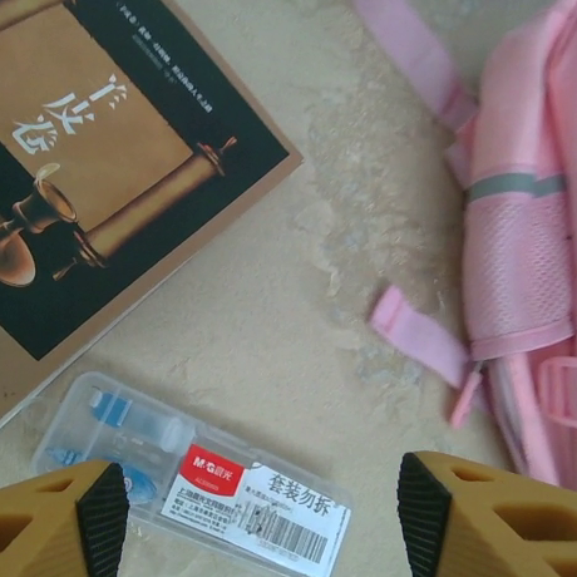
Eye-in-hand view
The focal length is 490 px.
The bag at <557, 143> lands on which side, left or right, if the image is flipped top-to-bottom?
right
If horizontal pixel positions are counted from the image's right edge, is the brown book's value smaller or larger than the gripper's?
larger
